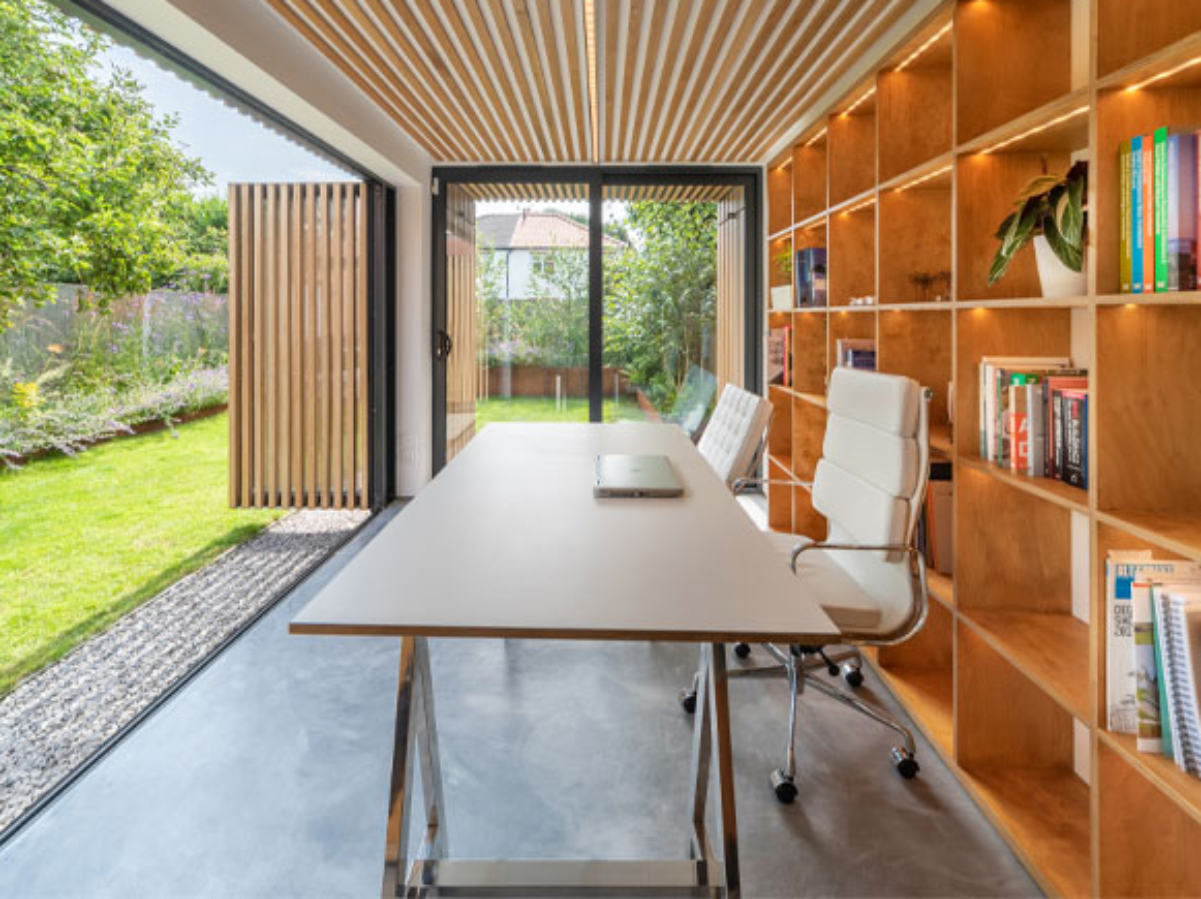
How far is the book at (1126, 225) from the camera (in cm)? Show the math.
Edge pixels: (1126, 141), (1126, 292)
Actual span: about 34.1 cm
Apparent span = 292 - 141 = 151 px
Focal length: about 690 px
Distance = focal length * actual span / apparent span = 690 * 34.1 / 151 = 155.8 cm
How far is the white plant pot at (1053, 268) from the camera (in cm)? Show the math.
Edge pixels: (1044, 236), (1044, 298)
Actual span: about 16.7 cm
Apparent span = 298 - 236 = 62 px
Distance = focal length * actual span / apparent span = 690 * 16.7 / 62 = 185.9 cm
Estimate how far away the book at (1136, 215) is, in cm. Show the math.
Edge pixels: (1135, 137), (1135, 293)
Actual span: about 34.5 cm
Apparent span = 293 - 137 = 156 px
Distance = focal length * actual span / apparent span = 690 * 34.5 / 156 = 152.6 cm
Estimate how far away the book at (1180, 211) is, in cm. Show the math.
Edge pixels: (1181, 132), (1181, 290)
Actual span: about 32.3 cm
Apparent span = 290 - 132 = 158 px
Distance = focal length * actual span / apparent span = 690 * 32.3 / 158 = 141.1 cm
